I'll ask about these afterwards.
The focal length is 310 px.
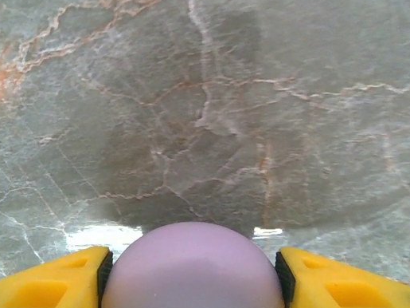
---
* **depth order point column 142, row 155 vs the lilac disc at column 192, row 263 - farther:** Point column 142, row 155
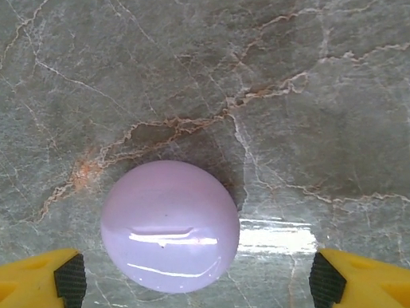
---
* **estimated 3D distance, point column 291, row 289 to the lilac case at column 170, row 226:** 0.06 meters
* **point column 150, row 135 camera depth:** 0.11 meters
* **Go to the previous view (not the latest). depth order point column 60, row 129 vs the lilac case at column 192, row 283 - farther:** Point column 60, row 129
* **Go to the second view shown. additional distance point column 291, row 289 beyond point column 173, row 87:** 0.02 meters
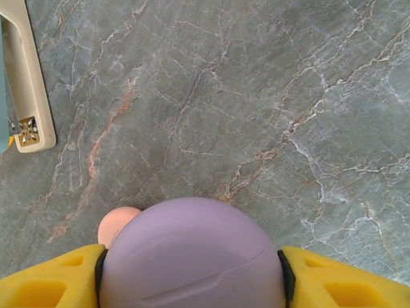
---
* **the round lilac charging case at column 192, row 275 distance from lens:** 0.07 meters
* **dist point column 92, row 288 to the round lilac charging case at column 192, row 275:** 0.02 meters
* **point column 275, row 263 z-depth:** 0.08 meters
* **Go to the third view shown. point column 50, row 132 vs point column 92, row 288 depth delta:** 0.18 meters
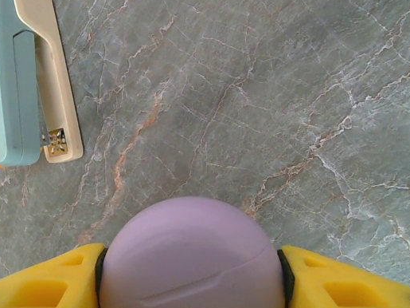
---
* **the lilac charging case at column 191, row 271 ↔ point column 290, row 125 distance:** 0.13 meters
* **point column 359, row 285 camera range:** 0.07 meters
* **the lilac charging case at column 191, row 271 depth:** 0.07 meters
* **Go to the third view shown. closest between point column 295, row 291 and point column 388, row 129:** Point column 295, row 291
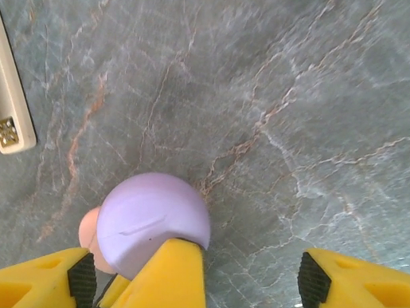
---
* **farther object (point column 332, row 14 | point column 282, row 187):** Point column 282, row 187
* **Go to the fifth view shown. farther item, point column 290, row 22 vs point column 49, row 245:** Point column 49, row 245
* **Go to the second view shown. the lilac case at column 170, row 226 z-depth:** 0.10 meters
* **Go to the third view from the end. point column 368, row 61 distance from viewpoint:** 0.16 meters
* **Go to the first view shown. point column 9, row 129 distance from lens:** 0.10 meters
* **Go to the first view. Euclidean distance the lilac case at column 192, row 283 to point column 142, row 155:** 0.04 meters
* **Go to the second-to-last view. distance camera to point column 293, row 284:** 0.08 meters
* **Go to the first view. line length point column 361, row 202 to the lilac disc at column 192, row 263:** 0.06 meters
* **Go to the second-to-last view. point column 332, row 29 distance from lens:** 0.17 meters
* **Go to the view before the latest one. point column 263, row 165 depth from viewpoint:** 0.20 meters
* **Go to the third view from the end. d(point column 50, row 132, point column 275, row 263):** 0.23 meters
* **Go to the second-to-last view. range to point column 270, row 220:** 0.20 meters
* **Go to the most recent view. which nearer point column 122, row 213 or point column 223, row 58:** Point column 122, row 213
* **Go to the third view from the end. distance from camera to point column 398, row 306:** 0.06 meters
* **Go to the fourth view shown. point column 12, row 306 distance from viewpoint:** 0.06 meters
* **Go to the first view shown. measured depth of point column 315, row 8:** 0.09 meters
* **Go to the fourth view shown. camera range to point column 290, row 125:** 0.18 meters
